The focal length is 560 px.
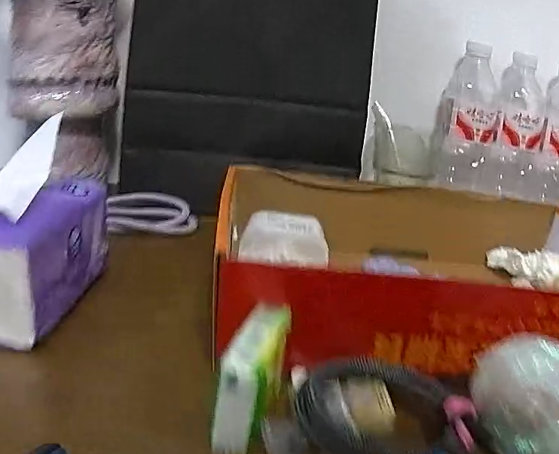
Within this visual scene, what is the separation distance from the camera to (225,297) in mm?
293

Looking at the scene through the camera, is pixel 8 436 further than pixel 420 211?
No

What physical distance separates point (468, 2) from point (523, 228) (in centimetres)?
30.5

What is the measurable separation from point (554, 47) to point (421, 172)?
0.837 feet

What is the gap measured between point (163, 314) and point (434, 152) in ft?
1.419

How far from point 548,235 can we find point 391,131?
238 millimetres

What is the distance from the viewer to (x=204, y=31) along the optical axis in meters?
0.555

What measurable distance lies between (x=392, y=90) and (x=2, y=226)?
513 mm

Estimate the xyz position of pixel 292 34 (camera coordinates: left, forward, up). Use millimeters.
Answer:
(-15, 557, 199)

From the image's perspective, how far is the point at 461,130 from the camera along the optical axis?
2.094 ft

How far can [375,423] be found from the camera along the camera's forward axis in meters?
0.269

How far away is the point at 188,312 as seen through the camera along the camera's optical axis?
37.7cm

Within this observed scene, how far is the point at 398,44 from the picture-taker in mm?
662

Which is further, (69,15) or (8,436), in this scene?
(69,15)

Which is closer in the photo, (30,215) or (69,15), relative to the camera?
(30,215)

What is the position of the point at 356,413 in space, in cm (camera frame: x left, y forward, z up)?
(-4.0, 27.0, -9.3)

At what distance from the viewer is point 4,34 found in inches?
26.16

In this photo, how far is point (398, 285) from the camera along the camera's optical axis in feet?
0.968

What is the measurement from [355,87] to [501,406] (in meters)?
0.398

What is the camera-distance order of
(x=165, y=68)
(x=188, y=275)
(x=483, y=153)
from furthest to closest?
(x=483, y=153) > (x=165, y=68) > (x=188, y=275)

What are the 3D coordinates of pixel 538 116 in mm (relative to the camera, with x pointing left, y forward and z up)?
(-316, 634, 144)

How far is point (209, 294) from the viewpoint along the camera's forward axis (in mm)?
410

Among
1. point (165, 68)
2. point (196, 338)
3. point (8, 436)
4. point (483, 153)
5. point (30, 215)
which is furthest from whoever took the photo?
point (483, 153)
